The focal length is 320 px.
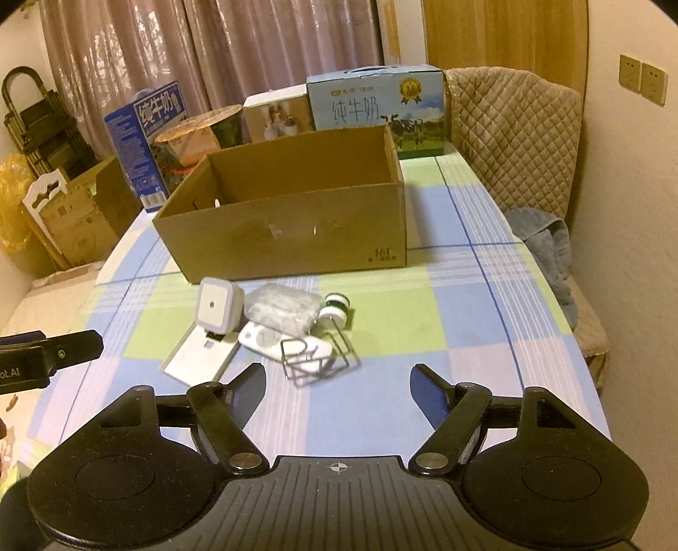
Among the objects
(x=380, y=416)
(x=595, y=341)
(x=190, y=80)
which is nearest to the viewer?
(x=380, y=416)

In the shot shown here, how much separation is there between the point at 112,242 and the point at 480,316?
1.391 m

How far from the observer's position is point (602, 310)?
0.723 metres

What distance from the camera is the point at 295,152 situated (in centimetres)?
51.1

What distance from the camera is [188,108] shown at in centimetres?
132.7

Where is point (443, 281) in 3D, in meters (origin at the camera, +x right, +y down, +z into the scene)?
(0.135, -0.016, 0.398)

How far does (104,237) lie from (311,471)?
4.773ft

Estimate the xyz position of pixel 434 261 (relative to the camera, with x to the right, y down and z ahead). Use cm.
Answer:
(13.1, -4.4, 42.5)

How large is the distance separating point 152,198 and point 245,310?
0.497 meters

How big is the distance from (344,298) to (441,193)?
0.308 metres

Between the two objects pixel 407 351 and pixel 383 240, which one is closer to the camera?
pixel 407 351

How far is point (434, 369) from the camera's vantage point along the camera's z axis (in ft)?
1.031

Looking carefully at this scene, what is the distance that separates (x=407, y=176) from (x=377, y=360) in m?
0.410

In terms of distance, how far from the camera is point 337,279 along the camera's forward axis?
42.9 cm

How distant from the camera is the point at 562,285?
671 millimetres

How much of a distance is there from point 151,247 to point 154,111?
1.064ft

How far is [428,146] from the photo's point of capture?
0.622m

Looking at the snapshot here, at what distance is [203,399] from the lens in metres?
0.083

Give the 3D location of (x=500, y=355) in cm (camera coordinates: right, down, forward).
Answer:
(17.5, 6.8, 30.9)

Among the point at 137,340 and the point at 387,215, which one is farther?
the point at 137,340

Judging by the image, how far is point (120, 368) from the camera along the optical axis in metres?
0.368

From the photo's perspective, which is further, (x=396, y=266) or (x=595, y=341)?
(x=595, y=341)

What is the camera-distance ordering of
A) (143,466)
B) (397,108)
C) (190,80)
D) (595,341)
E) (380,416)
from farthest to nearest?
(190,80) → (595,341) → (397,108) → (380,416) → (143,466)
